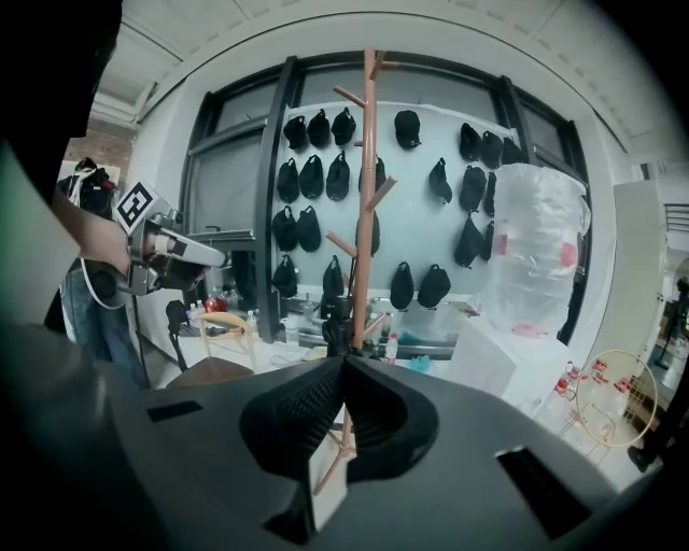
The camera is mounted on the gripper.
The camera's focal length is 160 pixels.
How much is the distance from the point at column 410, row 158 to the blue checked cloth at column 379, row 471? I can't tell, because I don't see any blue checked cloth.
Point to a coat stand, then give the depth in centimetres. column 369, row 194, 33.7 centimeters
